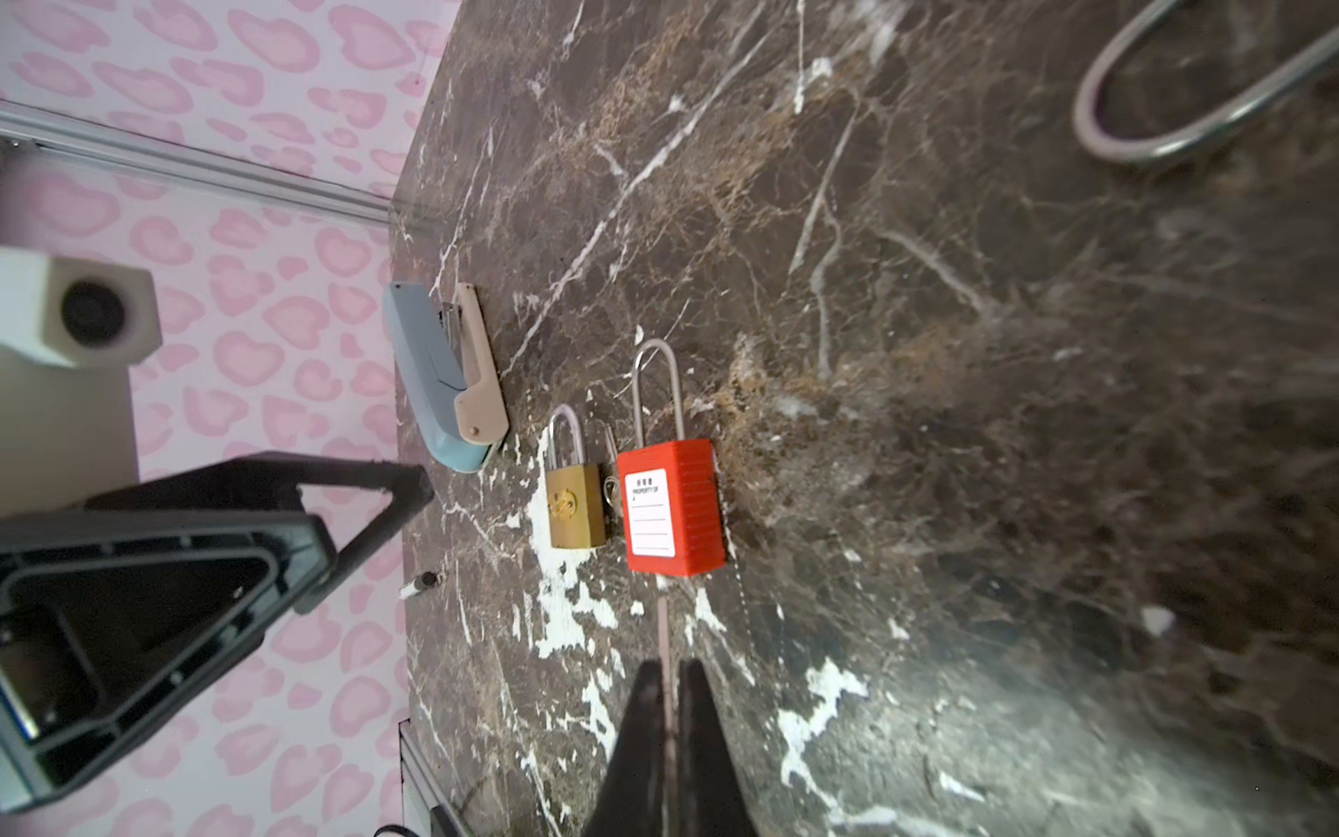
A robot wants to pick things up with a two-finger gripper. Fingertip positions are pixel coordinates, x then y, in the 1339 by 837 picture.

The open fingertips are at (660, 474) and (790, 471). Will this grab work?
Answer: No

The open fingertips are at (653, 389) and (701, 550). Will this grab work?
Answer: No

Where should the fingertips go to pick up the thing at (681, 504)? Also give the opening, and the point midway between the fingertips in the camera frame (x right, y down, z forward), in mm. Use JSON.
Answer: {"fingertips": [[667, 401], [695, 614]], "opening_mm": 79, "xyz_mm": [6, 32, 188]}

